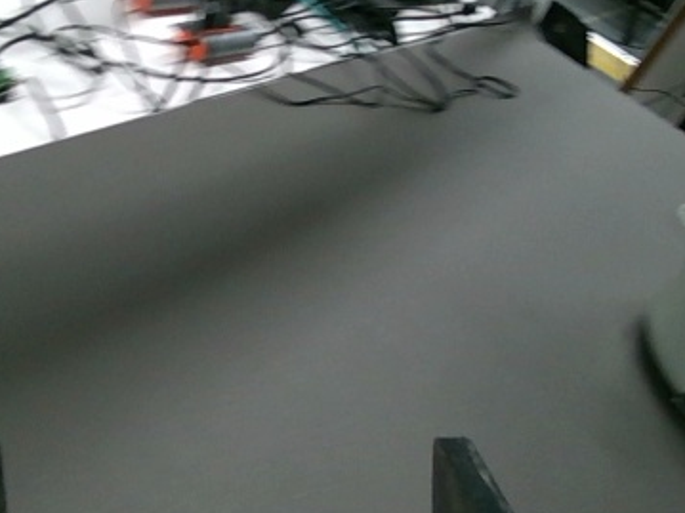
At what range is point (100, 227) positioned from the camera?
0.589 m

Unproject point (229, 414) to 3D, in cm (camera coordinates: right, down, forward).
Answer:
(-7.8, 10.9, 51.2)

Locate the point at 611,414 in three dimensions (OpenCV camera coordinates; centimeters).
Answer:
(22.7, 13.4, 66.3)

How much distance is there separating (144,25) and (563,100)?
634mm

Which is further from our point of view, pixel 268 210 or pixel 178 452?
pixel 268 210

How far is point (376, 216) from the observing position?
0.740 meters

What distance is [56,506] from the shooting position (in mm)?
422

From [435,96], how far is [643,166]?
1.026 feet

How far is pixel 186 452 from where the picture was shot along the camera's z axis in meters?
0.479

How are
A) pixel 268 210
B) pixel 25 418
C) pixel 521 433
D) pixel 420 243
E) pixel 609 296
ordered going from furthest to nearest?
pixel 609 296
pixel 420 243
pixel 268 210
pixel 521 433
pixel 25 418

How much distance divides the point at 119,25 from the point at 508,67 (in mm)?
600

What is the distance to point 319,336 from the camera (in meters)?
0.597

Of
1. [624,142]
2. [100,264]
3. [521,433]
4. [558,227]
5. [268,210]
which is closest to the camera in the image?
[100,264]

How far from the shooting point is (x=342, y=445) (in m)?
0.531

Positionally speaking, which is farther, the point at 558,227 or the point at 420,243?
the point at 558,227

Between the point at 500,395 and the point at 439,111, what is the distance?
441 mm

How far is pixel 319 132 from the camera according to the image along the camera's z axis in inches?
32.01

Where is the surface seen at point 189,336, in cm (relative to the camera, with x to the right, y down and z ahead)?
(-11.4, 5.9, 54.7)

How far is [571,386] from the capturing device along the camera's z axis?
66.9 cm

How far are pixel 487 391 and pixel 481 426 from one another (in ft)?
0.126

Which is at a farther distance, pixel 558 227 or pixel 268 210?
pixel 558 227

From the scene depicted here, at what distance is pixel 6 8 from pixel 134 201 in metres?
0.330

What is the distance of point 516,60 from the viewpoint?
1.179 m
